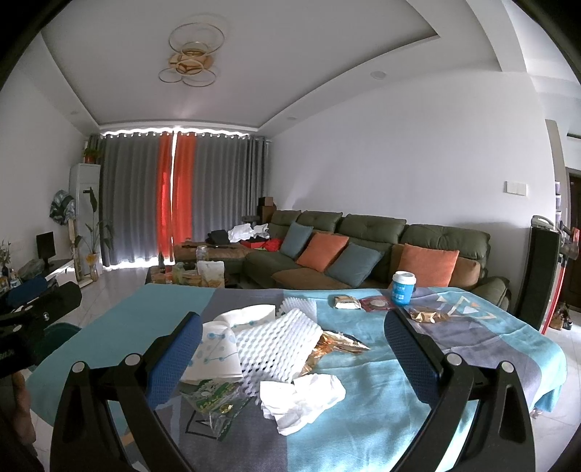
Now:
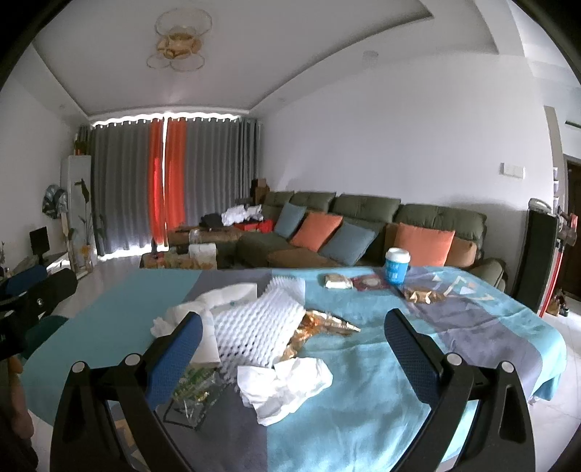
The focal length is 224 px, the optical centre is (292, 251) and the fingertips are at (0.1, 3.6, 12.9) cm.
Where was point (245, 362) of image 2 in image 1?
[266, 377]
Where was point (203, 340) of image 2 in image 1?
[226, 356]
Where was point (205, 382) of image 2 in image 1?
[230, 396]
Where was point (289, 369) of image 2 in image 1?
[307, 384]
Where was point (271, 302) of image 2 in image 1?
[290, 323]
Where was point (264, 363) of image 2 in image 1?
[284, 378]
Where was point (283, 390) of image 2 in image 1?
[301, 403]
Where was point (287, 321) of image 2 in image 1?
[306, 341]
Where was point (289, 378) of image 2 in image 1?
[307, 392]
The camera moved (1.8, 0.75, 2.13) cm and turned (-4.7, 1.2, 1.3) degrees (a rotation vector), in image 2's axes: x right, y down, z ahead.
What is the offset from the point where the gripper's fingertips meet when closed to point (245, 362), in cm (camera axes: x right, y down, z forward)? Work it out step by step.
Match in image 1: (266, 377)
Lens distortion: too large to triangulate
Depth ~ 20.0 cm
Right of the camera ~ -4.7 cm
Down from the camera ~ 11.0 cm
Offset = (right, down, depth) - fingertips = (-4.7, 11.0, 20.0) - (0.1, 3.6, 12.9) = (-4.8, 7.4, 7.1) cm
Would the fingertips close on that exact spot? no
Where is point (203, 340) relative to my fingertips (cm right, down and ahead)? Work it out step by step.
Match in image 1: (226, 356)
Lens distortion: too large to triangulate
Depth ~ 20.4 cm
Right of the camera ~ -9.1 cm
Down from the camera ~ 9.1 cm
Offset = (right, down, depth) - fingertips = (-9.1, 9.1, 20.4) - (0.1, 3.6, 12.9) = (-9.2, 5.5, 7.5) cm
Would the fingertips close on that exact spot? no
